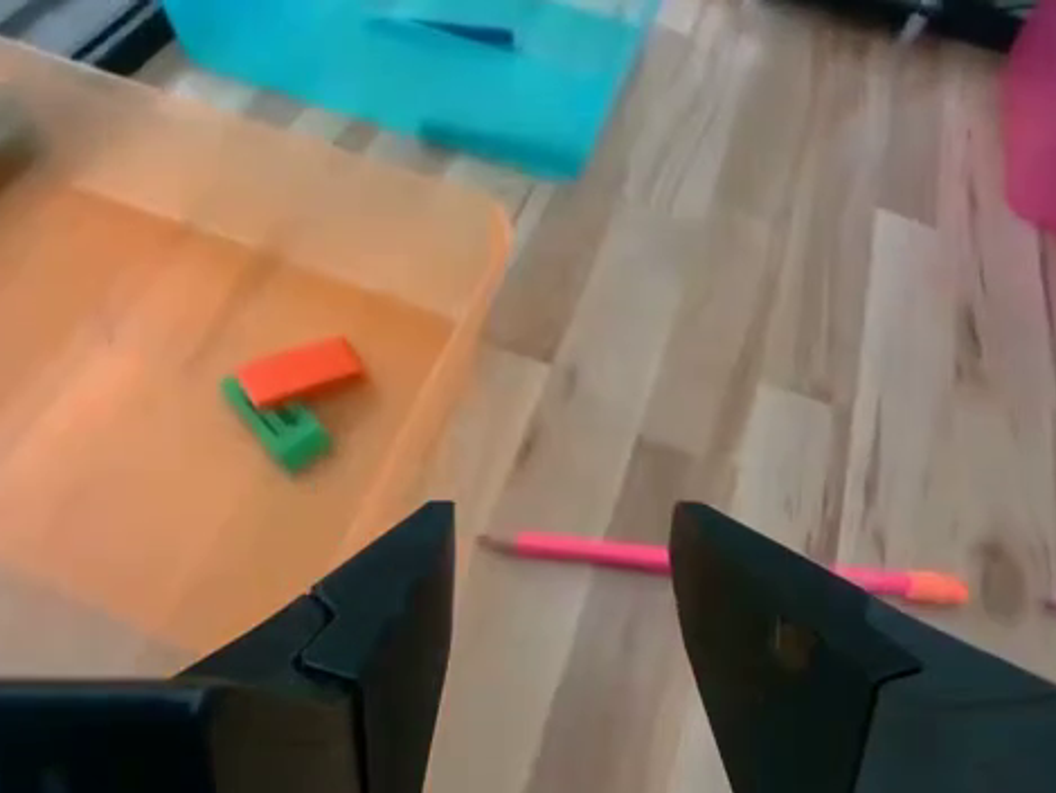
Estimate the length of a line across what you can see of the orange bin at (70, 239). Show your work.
Physical size ≈ 19.5 cm
Edges: (24, 574), (177, 101)
Size in the image = sqrt((177 - 24)^2 + (574 - 101)^2) = 497 px
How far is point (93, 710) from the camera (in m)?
0.035
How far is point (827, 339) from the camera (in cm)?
34.3
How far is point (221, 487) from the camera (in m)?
0.276
